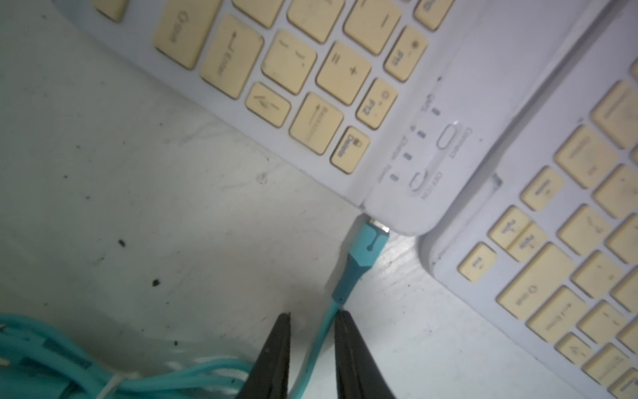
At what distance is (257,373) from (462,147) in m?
0.09

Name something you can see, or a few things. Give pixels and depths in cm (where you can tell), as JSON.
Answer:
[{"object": "teal cable", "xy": [319, 333]}, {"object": "plug", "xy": [365, 249], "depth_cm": 8.5}, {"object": "wireless keyboard", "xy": [410, 197], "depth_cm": 8.2}]

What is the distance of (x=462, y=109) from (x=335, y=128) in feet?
0.14

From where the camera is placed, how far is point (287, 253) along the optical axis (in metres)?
0.09

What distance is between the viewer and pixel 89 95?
0.08 metres

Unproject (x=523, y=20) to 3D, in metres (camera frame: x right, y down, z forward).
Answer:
(0.065, -0.051, 0.070)

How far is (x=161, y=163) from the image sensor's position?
83 millimetres

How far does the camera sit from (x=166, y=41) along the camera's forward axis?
2.88 inches

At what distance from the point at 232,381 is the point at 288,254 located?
0.191 ft

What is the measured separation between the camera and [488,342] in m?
0.10

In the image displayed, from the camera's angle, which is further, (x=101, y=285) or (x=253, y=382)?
(x=101, y=285)

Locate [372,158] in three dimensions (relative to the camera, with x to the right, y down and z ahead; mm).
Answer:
(20, -12, 80)

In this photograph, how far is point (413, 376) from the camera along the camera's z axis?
100 mm

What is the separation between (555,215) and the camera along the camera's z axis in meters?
0.08

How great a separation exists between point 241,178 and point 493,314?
113 mm

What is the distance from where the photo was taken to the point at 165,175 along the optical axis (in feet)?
0.28

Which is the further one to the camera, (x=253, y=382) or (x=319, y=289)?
(x=319, y=289)
